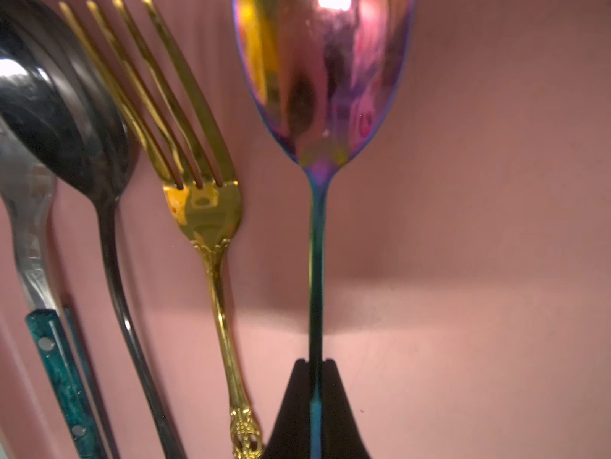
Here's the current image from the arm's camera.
**Guess how far the point at 233,31 is from the lens. Tell me briefly.**
The depth at the point at 233,31 is 79 millimetres.

**What's the z-distance of the gold fork at 200,207 from the camera? Answer in a sentence.**
The distance between the lens and the gold fork at 200,207 is 92 millimetres.

**Say the depth of the point at 37,262. Answer in a sentence.**
Measured from the camera, the point at 37,262 is 105 millimetres away.

**how far away is the point at 19,48 from the camera in this shot
Answer in a sentence.**
The distance from the camera to the point at 19,48 comes out to 68 millimetres.

**depth of the point at 435,217
Answer in a sentence.**
The camera is separated from the point at 435,217 by 93 millimetres.

**Estimate depth: the point at 361,355. Tell me briefly.**
The point at 361,355 is at a depth of 113 millimetres.

